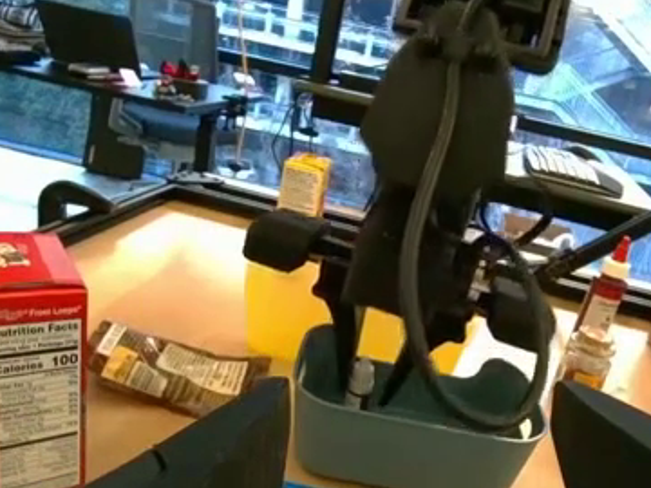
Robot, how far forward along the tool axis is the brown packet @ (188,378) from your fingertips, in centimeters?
26.8 centimeters along the approach axis.
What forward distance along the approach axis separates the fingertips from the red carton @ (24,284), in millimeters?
Roughly 133 millimeters.
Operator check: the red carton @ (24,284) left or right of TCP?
Pretty sure it's left.
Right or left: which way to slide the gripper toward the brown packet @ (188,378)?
Left, that's it.
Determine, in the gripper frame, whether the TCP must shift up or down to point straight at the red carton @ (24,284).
To aim directly at the red carton @ (24,284), the end effector must shift, in its own frame, down.
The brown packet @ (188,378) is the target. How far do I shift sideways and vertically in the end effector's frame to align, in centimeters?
The gripper should go 13.4 centimeters to the left and 13.3 centimeters down.
